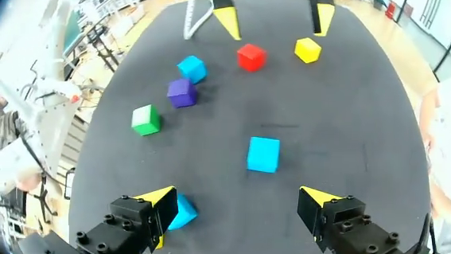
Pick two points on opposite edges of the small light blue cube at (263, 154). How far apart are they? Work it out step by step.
Real size ≈ 3.1 cm
Edge pixels: (248, 153), (278, 156)
Size in the image = √((278 - 248)² + (156 - 153)²) = 30 px
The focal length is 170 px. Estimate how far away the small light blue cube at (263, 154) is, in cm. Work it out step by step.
Distance = focal length × real size / size in the image = 170 × 3.1 / 30 = 17.6 cm
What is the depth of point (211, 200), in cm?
17.9
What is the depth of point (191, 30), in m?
0.33
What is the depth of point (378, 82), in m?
0.24
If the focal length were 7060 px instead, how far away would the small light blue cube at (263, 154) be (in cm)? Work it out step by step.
Distance = focal length × real size / size in the image = 7060 × 3.1 / 30 = 729.5 cm
